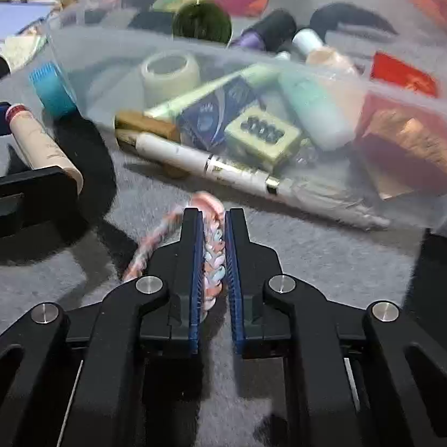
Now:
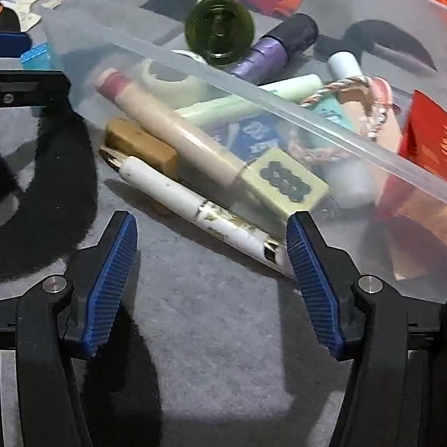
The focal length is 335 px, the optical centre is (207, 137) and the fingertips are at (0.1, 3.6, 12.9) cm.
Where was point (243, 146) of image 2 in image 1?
[232, 111]
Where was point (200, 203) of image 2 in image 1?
[206, 158]
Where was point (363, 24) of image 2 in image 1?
[325, 9]
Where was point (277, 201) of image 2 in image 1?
[257, 146]
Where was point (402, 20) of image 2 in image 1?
out of view
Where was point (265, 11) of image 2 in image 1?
[237, 14]
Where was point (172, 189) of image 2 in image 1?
[181, 153]
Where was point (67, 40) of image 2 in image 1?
[69, 60]
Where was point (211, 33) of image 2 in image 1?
[195, 33]
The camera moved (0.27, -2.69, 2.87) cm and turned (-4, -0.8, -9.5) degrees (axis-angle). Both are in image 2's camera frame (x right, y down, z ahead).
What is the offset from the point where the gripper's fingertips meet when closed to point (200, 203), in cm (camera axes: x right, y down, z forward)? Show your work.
Match in image 1: (206, 158)
Lens distortion: small
Without the rotation = (206, 158) rotated by (4, 0.8, 9.5) degrees = (209, 135)
Shift in y = 135 - 203 = -68 px
Pixels from centre = 135 - 137 = -2 px
Depth = (focal length × move down - pixels from centre × move ahead) / shift = (335 × (-2.69) - (-2) × 2.87) / (-68) = (-901.15 - (-5.74)) / (-68) = -895.41 / (-68) = 13.2 cm
Right of the camera = (x - centre x) × depth / focal length = (200 - 207) × 13.2 / 335 = -0.3 cm
Down from the camera = (y - centre y) × depth / focal length = (203 - 137) × 13.2 / 335 = 2.6 cm
From the fingertips = (right, down, depth) - fingertips = (-0.3, 2.6, 13.2) - (0.1, 3.6, 12.9) = (-0.4, -1.0, 0.3) cm
Is that point where the fingertips would close? maybe
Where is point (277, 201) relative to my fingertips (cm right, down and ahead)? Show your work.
Match in image 1: (257, 146)
Lens distortion: small
Without the rotation = (257, 146) rotated by (4, 0.8, 9.5) degrees = (262, 131)
Shift in y = 131 - 201 = -70 px
Pixels from centre = 131 - 137 = -6 px
Depth = (focal length × move down - pixels from centre × move ahead) / shift = (335 × (-2.69) - (-6) × 2.87) / (-70) = (-901.15 - (-17.22)) / (-70) = -883.93 / (-70) = 12.6 cm
Right of the camera = (x - centre x) × depth / focal length = (277 - 207) × 12.6 / 335 = 2.6 cm
Down from the camera = (y - centre y) × depth / focal length = (201 - 137) × 12.6 / 335 = 2.4 cm
From the fingertips = (right, down, depth) - fingertips = (2.6, 2.4, 12.6) - (0.1, 3.6, 12.9) = (2.5, -1.2, -0.3) cm
Is that point where the fingertips would close? maybe
